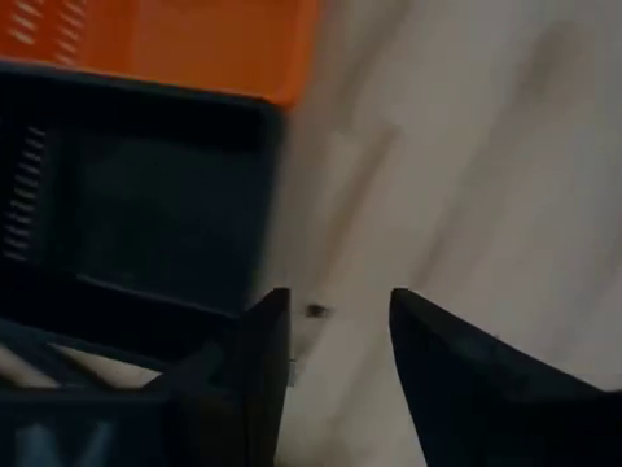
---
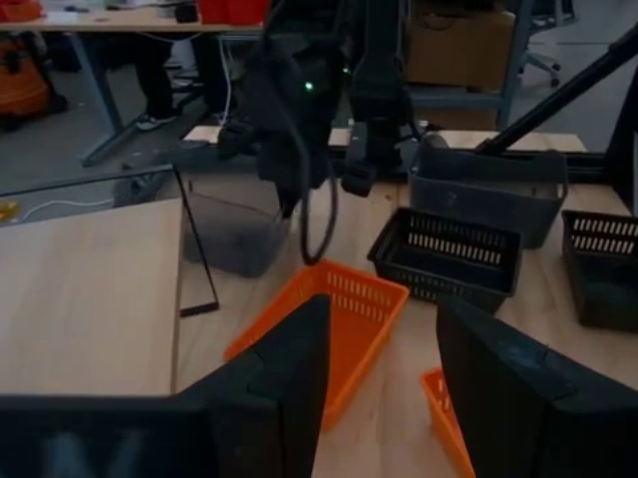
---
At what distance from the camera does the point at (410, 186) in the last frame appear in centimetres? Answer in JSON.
{"estimate_cm": 55.2}
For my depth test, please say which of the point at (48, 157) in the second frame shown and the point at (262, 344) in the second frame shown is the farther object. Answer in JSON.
{"estimate": "point at (48, 157) in the second frame shown"}
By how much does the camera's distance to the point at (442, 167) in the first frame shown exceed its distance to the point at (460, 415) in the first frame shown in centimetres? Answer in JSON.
{"estimate_cm": 29.7}
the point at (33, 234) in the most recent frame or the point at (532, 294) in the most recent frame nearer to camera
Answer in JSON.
{"estimate": "point at (33, 234) in the most recent frame"}
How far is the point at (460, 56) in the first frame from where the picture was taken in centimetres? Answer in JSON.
{"estimate_cm": 36.3}
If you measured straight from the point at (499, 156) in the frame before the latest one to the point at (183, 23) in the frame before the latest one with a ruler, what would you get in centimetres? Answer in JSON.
{"estimate_cm": 31.1}
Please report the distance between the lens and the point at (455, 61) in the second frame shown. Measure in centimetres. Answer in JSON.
{"estimate_cm": 222.8}
